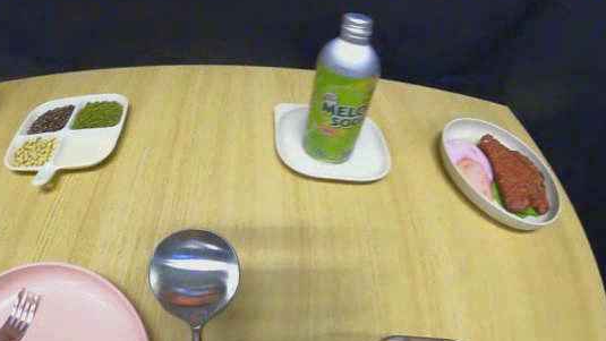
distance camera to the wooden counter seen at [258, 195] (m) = 0.380
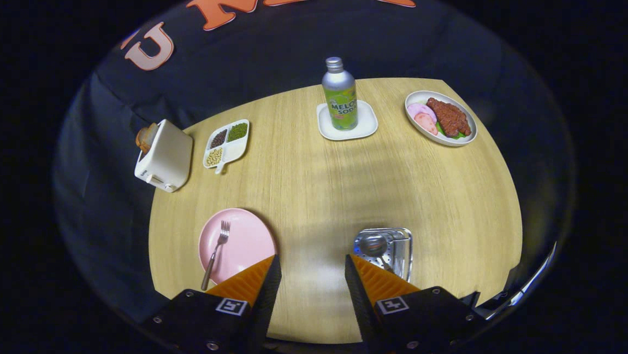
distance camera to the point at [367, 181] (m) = 0.324
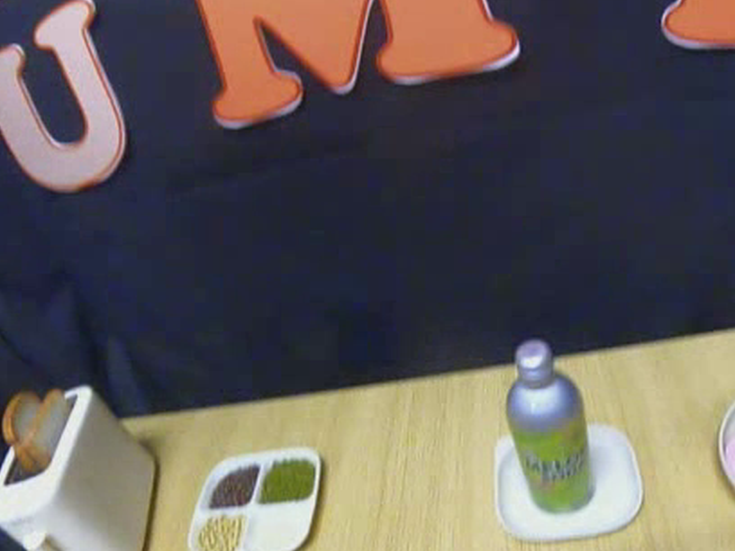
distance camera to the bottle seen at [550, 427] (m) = 0.396
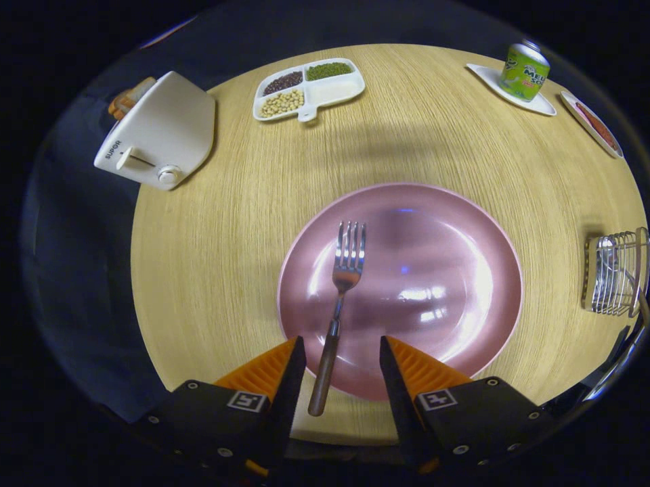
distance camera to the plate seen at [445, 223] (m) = 0.165
